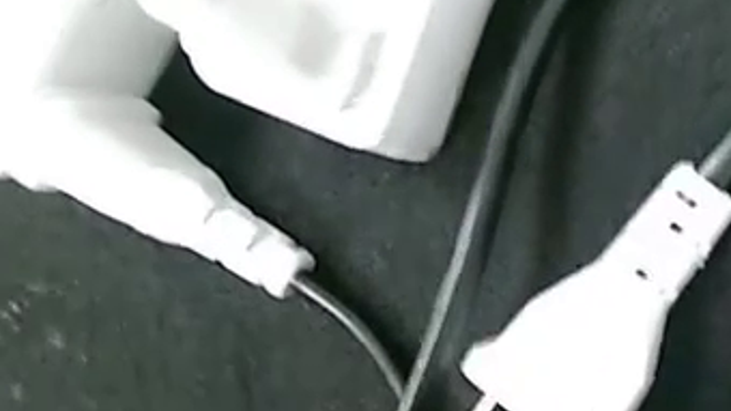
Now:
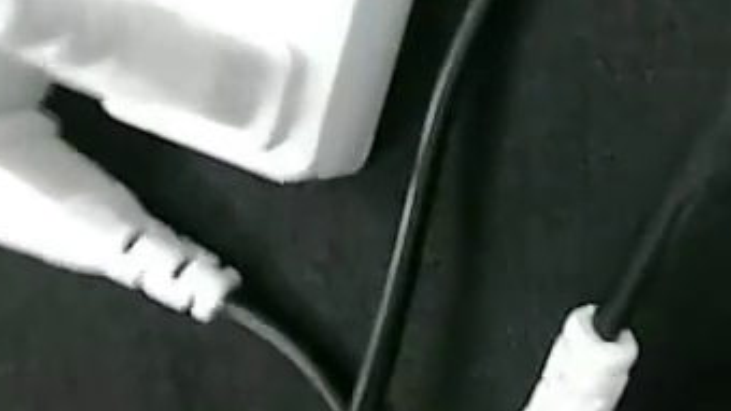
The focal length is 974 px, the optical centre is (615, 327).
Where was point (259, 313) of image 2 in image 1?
[329, 292]
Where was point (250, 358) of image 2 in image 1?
[314, 345]
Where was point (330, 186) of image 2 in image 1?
[404, 171]
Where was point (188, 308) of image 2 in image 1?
[261, 284]
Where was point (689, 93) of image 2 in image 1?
out of view
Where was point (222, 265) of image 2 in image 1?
[296, 246]
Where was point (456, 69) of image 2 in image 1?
[533, 55]
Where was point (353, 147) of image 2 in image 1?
[428, 123]
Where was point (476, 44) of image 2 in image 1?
[553, 32]
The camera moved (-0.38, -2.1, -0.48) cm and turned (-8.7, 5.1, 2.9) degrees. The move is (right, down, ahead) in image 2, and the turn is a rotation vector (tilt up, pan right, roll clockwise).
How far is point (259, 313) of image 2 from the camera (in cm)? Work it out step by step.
In image 1: (329, 292)
Lens distortion: small
Without the rotation = (329, 292) rotated by (8.7, -5.1, -2.9) degrees = (221, 156)
Parallax in y = 156 - 313 = -157 px
Pixels from centre = 156 - 327 = -171 px
Depth = (focal length * move down - pixels from centre * move ahead) / parallax = (974 * (-2.1) - (-171) * (-0.48)) / (-157) = (-2045.4 - 82.08) / (-157) = -2127.48 / (-157) = 13.6 cm
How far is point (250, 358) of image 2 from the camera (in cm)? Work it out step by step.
In image 1: (314, 345)
Lens distortion: small
Without the rotation = (314, 345) rotated by (8.7, -5.1, -2.9) degrees = (211, 213)
Parallax in y = 213 - 358 = -145 px
Pixels from centre = 213 - 327 = -114 px
Depth = (focal length * move down - pixels from centre * move ahead) / parallax = (974 * (-2.1) - (-114) * (-0.48)) / (-145) = (-2045.4 - 54.72) / (-145) = -2100.12 / (-145) = 14.5 cm
